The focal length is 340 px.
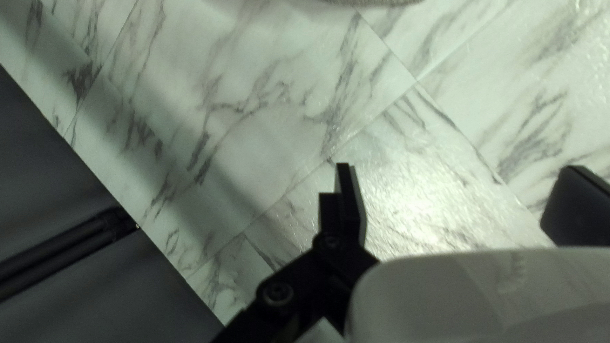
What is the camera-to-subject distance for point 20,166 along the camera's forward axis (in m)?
0.53

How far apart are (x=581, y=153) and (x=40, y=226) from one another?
66.4 centimetres

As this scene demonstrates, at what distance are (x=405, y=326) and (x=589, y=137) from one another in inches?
13.39

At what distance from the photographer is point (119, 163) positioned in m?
0.53

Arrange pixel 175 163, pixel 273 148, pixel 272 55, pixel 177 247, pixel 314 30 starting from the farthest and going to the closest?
pixel 177 247
pixel 175 163
pixel 273 148
pixel 272 55
pixel 314 30

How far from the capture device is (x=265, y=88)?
40.3 centimetres

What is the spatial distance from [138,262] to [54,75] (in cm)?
31.6

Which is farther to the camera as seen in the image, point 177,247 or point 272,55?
point 177,247

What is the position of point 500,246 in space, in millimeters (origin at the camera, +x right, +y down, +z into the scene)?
(205, 71, 361)

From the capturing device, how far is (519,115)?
31.7cm

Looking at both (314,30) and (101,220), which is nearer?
(314,30)

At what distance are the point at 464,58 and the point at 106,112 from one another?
1.582ft

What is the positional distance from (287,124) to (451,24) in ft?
0.64

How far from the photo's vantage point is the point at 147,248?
57.8 cm

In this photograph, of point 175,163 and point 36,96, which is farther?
point 36,96

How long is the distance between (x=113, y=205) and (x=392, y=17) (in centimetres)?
51.7

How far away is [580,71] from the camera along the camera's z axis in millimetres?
290

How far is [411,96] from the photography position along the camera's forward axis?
0.35 meters

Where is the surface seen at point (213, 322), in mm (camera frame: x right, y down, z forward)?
(-154, 236, 565)

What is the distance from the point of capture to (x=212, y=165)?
0.47m

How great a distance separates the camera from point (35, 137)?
57.4 cm

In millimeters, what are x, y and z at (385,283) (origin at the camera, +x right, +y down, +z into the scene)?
(16, 21, 71)

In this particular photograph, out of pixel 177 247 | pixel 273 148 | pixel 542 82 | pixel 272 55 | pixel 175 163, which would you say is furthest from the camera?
pixel 177 247
